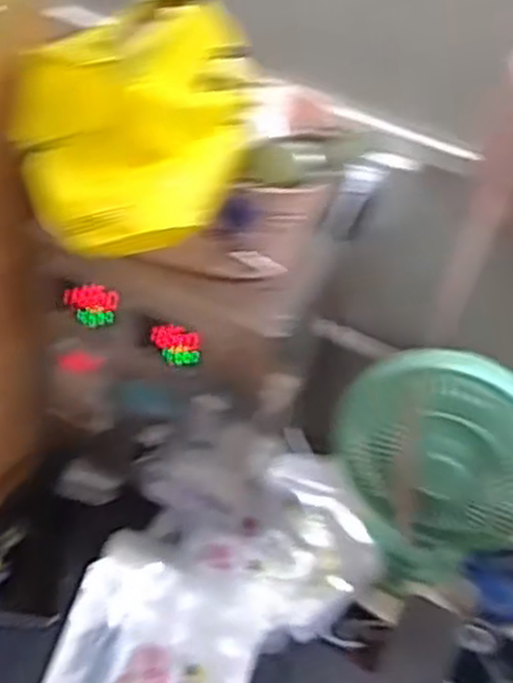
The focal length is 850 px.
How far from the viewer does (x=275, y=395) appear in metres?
1.12

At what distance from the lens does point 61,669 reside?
2.744 ft

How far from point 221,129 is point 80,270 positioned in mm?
201

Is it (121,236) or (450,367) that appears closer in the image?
(121,236)

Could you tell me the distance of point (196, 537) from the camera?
0.96m

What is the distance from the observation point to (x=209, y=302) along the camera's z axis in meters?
0.72

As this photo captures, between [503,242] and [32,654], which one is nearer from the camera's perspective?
[503,242]

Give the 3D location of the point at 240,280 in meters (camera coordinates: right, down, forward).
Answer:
(-0.014, -0.050, 0.692)

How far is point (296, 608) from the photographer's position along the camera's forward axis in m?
0.95

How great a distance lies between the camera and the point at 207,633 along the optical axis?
868mm

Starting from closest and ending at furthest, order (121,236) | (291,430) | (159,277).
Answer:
(121,236)
(159,277)
(291,430)

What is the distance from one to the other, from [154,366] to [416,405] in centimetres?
25.3

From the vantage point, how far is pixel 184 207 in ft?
1.91

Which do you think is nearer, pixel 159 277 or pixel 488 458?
pixel 159 277

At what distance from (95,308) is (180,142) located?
20.7 centimetres

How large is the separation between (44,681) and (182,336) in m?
0.38

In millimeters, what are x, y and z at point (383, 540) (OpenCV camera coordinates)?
(145, 227, 987)

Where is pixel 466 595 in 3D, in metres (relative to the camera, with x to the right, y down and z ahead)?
(0.227, 0.275, 0.940)

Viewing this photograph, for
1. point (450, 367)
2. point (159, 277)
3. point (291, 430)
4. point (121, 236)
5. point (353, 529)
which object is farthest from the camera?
point (291, 430)

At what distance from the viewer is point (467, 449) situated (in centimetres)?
80.4

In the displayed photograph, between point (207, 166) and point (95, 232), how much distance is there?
9.1cm

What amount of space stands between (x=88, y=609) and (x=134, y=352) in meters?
0.31

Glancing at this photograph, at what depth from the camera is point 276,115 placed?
720 millimetres
